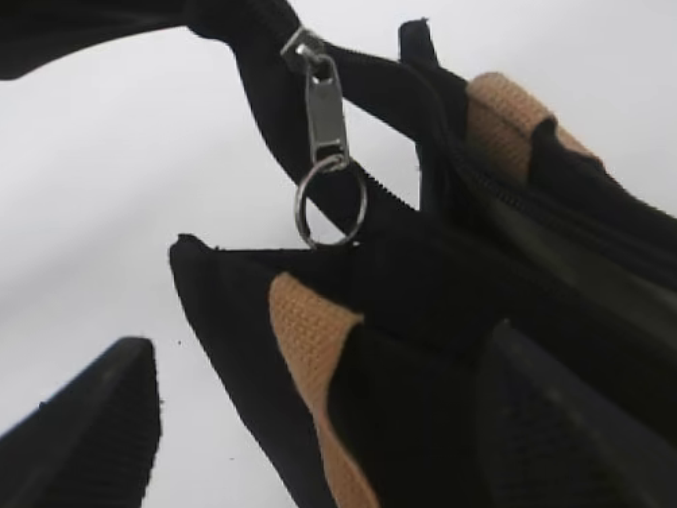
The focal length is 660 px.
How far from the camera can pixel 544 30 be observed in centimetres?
43.6

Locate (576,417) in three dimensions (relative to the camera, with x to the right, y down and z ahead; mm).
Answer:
(31, 22, 89)

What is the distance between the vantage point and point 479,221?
173mm

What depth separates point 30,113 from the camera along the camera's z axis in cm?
55.0

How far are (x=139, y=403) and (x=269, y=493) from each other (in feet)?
0.78

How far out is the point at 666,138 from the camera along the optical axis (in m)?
0.37

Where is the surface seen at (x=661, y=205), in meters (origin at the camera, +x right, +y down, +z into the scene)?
(0.167, -0.025, 0.349)

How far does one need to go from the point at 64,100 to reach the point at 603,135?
41.8cm

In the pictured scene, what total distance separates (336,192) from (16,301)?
1.154ft

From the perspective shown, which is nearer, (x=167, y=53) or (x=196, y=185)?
(x=196, y=185)

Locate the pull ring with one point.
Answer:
(333,206)

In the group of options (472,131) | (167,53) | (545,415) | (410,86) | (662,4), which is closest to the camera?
(545,415)

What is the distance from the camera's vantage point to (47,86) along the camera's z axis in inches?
22.19

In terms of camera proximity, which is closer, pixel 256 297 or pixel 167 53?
pixel 256 297

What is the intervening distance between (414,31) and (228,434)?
234mm

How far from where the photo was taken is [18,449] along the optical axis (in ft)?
0.27

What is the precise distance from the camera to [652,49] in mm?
404

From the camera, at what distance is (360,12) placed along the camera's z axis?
0.50m
